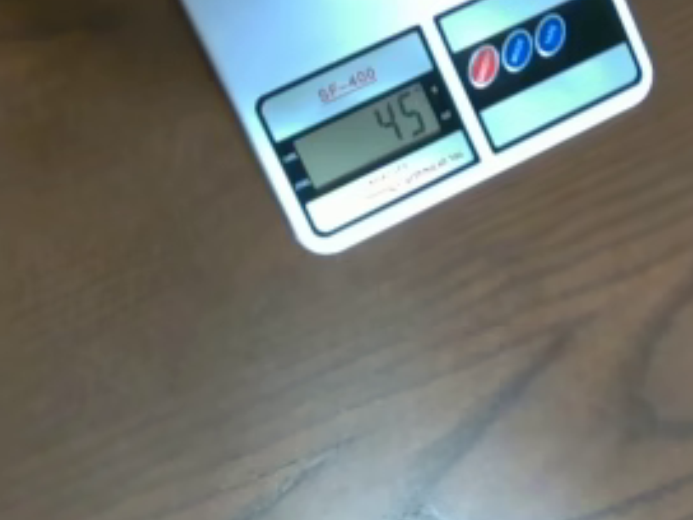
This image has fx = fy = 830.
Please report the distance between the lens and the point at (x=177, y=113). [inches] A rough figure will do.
12 inches, roughly.
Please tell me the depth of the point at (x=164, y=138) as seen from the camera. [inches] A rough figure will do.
12 inches, roughly.
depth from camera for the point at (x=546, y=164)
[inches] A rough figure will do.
That's 13 inches.
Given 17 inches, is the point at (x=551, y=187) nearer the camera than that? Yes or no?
Yes.
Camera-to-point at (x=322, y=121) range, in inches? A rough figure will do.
Looks like 12 inches.
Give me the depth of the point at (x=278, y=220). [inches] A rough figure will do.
The depth is 12 inches.
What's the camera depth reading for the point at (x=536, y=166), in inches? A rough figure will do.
I'd estimate 13 inches.
